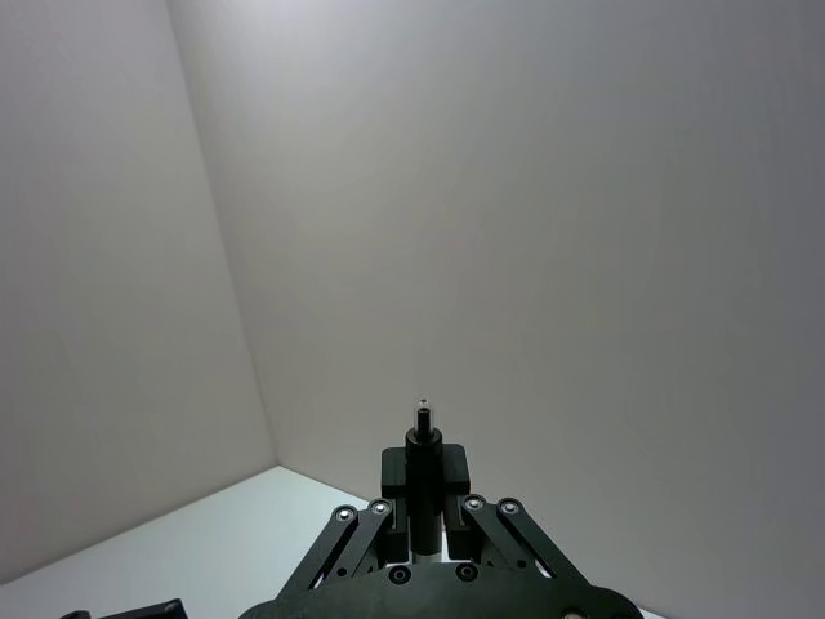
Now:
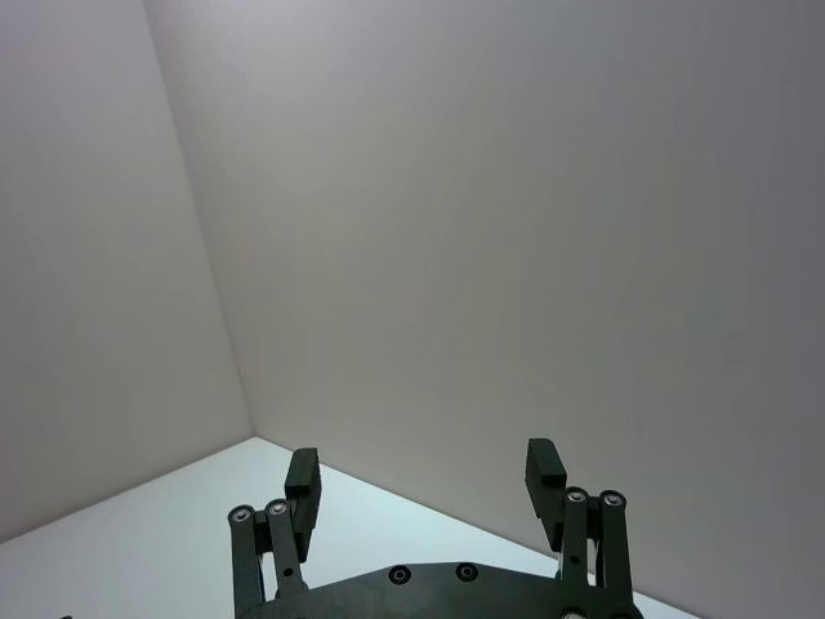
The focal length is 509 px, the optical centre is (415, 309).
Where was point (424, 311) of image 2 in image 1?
[437, 340]
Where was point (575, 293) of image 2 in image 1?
[573, 321]
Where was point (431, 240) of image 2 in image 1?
[441, 276]
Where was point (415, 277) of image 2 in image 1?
[427, 310]
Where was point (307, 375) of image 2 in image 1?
[327, 404]
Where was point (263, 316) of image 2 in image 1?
[285, 348]
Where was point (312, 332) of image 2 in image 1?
[332, 362]
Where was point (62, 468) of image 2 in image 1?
[99, 497]
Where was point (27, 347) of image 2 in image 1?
[69, 382]
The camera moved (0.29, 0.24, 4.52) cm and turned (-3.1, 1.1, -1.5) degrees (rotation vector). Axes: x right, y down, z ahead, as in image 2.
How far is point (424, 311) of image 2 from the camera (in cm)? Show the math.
Match in image 1: (437, 340)
Lens distortion: small
Without the rotation = (437, 340) rotated by (3.1, -1.1, 1.5) degrees = (427, 313)
Parallax in x = 427 − 424 = 3 px, too small to triangulate
Estimated depth ≈ 51.1 cm
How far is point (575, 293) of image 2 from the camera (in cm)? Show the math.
Match in image 1: (573, 321)
Lens distortion: small
Without the rotation = (573, 321) rotated by (3.1, -1.1, 1.5) degrees = (562, 297)
Parallax in x = 562 − 575 = -13 px
Pixels from centre = 562 − 415 = 147 px
Depth = (focal length × move right − pixels from centre × move ahead) / parallax = (509 × 0.29 − 147 × 4.52) / (-13) = (147.61 − 664.44) / (-13) = -516.83 / (-13) = 39.8 cm
